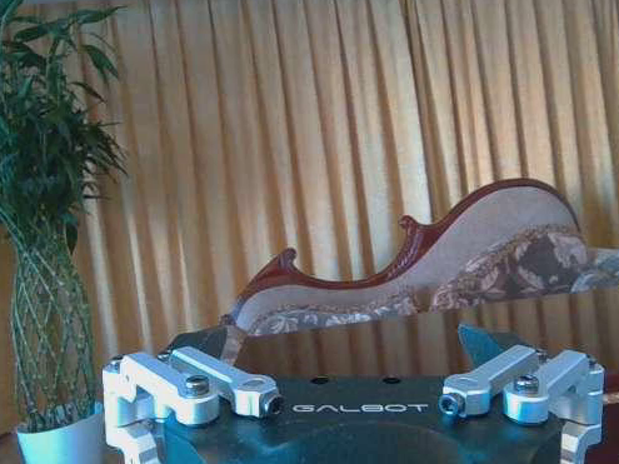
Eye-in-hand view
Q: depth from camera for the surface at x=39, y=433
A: Roughly 1.9 m.
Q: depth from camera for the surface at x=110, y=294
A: Roughly 2.7 m.
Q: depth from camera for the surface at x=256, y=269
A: Roughly 2.8 m.
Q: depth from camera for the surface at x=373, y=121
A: Roughly 2.8 m.
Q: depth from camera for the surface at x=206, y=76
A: Roughly 2.7 m.
